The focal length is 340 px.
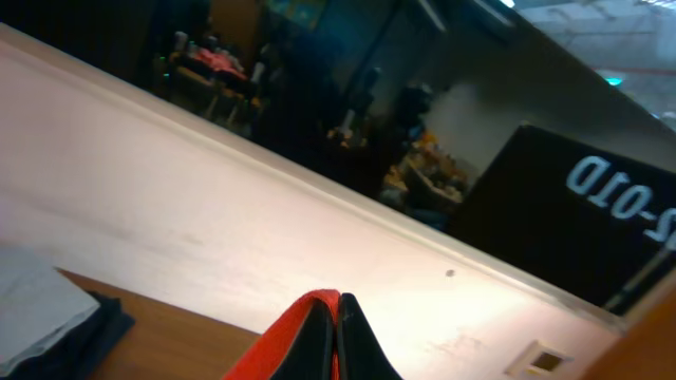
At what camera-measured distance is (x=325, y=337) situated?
0.227 feet

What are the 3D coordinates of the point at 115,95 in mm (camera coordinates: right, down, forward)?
(-362, -155, 551)

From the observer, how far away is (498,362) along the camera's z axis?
2.929 feet

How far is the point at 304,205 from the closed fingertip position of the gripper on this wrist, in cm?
56.6

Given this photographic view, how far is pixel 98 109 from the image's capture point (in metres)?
0.555

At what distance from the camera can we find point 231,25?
574mm

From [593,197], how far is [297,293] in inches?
27.75

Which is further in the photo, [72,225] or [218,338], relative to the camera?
[218,338]

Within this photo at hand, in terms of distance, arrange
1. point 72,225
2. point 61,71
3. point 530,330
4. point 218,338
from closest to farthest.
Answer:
point 61,71, point 72,225, point 218,338, point 530,330

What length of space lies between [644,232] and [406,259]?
0.621 meters

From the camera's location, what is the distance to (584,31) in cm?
65.8

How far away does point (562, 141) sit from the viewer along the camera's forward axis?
717 millimetres

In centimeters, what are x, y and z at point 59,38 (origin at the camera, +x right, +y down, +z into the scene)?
(-45.2, -24.7, 55.0)

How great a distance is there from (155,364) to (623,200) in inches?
41.18

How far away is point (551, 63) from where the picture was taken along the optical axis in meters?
0.654

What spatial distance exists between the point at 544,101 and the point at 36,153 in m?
0.937

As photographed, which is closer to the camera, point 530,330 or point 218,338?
point 218,338

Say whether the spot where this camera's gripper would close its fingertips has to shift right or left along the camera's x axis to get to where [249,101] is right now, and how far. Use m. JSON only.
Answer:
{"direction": "left", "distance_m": 0.160}

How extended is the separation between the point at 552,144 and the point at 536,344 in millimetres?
521

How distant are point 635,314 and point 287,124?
40.80 inches

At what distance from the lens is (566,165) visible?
0.739m

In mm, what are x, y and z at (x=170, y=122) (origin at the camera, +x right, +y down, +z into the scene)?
(-284, -115, 576)

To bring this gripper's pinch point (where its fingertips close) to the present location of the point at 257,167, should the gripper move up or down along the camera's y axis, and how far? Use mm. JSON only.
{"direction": "up", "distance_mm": 76}

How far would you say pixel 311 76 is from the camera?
619 mm

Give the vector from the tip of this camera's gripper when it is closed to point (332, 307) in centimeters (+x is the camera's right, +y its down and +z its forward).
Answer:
(-0.1, -0.5, -1.2)

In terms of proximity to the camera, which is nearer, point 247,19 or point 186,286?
point 247,19

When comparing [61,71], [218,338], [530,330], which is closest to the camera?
[61,71]
